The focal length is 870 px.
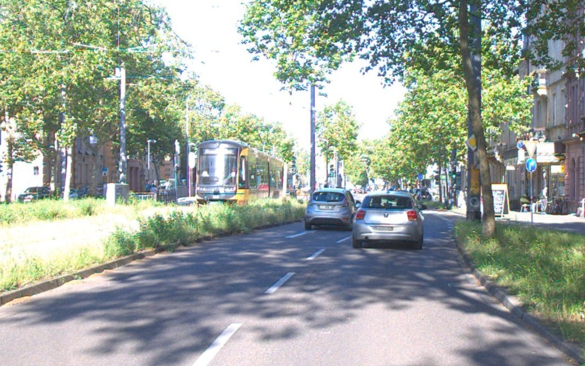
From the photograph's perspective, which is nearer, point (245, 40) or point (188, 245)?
point (188, 245)

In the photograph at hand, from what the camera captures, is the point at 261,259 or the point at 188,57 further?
the point at 188,57

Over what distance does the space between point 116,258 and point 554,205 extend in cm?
4280

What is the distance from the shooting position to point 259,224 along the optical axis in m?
30.0

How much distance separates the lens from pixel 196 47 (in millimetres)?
80614

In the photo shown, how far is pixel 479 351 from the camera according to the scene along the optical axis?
323 inches

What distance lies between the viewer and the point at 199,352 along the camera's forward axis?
8112 mm

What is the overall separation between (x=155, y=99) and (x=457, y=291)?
70173 millimetres

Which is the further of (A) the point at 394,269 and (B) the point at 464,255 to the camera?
(B) the point at 464,255

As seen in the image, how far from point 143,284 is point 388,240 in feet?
27.9

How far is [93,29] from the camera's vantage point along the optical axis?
40.1m

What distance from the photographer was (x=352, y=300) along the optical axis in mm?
11996

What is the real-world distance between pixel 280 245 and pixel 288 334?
13.8 meters

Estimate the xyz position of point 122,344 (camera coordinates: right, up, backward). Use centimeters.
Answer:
(-165, -150, -866)

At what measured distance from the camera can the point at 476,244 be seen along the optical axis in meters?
19.3

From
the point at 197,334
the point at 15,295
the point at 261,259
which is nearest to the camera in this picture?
the point at 197,334

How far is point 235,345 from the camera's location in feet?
28.1

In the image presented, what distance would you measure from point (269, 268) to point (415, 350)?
330 inches

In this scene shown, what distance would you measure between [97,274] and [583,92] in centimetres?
4031

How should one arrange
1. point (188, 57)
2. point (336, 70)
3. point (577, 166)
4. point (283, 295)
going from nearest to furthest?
point (283, 295) < point (336, 70) < point (577, 166) < point (188, 57)

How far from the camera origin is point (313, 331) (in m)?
9.40

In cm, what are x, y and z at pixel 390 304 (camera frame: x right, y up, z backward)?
(131, -155, -1164)

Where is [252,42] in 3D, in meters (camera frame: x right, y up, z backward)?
(-1.84, 6.16, -40.46)
